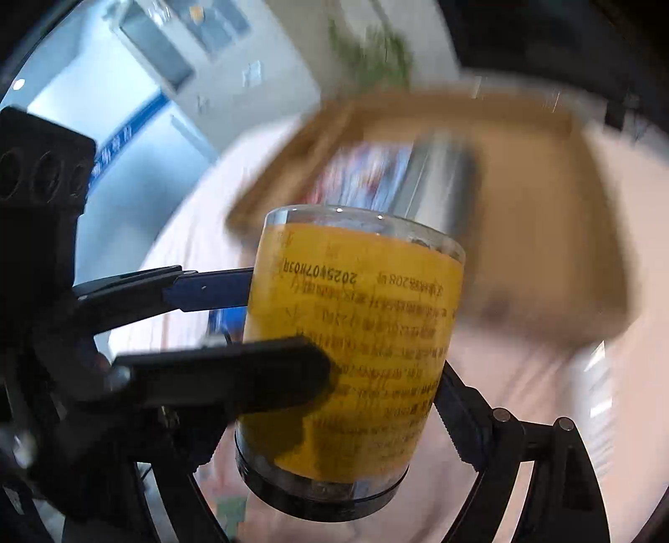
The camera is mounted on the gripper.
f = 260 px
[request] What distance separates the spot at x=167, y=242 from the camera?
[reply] 580mm.
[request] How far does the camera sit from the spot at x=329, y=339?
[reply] 69mm.
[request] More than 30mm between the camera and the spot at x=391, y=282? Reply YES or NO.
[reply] YES.
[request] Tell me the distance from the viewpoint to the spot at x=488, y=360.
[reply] 180mm.
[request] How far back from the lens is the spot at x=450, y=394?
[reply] 84mm.
